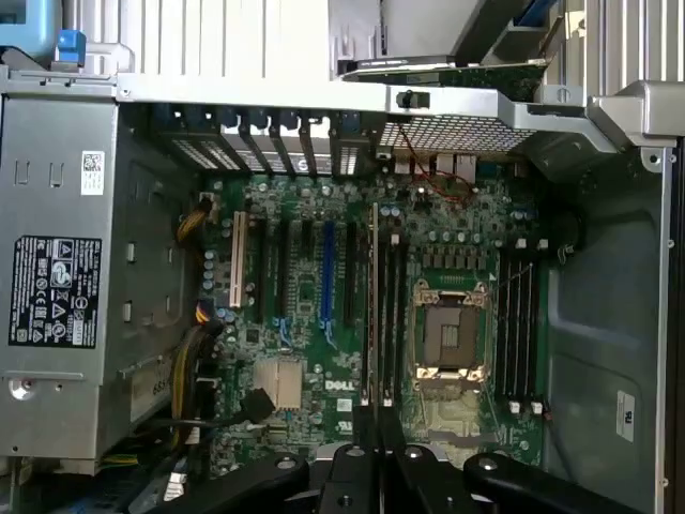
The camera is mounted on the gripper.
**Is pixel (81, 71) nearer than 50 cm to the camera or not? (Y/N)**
Y

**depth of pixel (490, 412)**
It's roughly 39.2 cm from the lens.

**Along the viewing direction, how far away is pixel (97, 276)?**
Its depth is about 24.3 cm.

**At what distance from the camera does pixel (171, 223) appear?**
33.3 cm or so.

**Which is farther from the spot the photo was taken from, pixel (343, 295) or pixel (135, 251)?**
Farther: pixel (343, 295)

